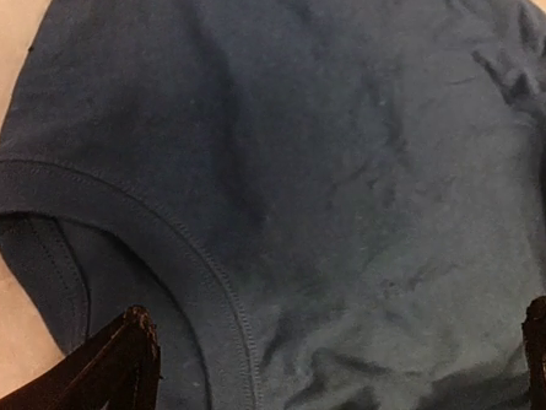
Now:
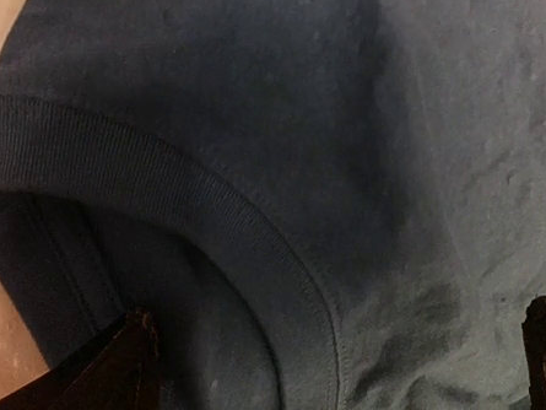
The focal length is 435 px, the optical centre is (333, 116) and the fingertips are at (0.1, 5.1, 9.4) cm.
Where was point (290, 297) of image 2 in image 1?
[194, 281]
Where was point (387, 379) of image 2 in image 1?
[285, 346]
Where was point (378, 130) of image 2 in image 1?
[239, 158]
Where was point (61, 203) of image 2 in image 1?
[43, 219]
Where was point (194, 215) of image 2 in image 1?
[123, 224]
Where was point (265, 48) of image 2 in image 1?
[157, 114]
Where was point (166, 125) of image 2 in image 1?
[98, 169]
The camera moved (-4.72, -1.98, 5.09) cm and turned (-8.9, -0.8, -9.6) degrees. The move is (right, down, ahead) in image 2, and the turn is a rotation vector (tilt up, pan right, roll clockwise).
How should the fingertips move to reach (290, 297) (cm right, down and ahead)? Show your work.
Same point in image 1: (194, 281)
Lens distortion: noticeable, but triangulation still works here
With the camera's turn undone = (194, 281) rotated by (8.9, 0.8, 9.6) degrees = (187, 184)
Parallax in y = 184 - 297 = -113 px
Pixels from centre = 184 - 116 = 68 px
Depth = (focal length * move down - pixels from centre * move ahead) / parallax = (435 * (-1.98) - 68 * 5.09) / (-113) = (-861.3 - 346.12) / (-113) = -1207.42 / (-113) = 10.7 cm
Right of the camera ~ -1.1 cm
Down from the camera ~ 4.8 cm
Offset = (right, down, depth) - fingertips = (-1.1, 4.8, 10.7) - (0.1, 5.1, 9.4) = (-1.2, -0.3, 1.3) cm
Between the fingers? maybe
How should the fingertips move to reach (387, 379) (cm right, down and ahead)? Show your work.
Same point in image 1: (285, 346)
Lens distortion: too large to triangulate
Estimated depth ~ 12.4 cm
Right of the camera ~ 1.8 cm
Down from the camera ~ 8.7 cm
Offset = (right, down, depth) - fingertips = (1.8, 8.7, 12.4) - (0.1, 5.1, 9.4) = (1.7, 3.6, 3.0) cm
Between the fingers? no
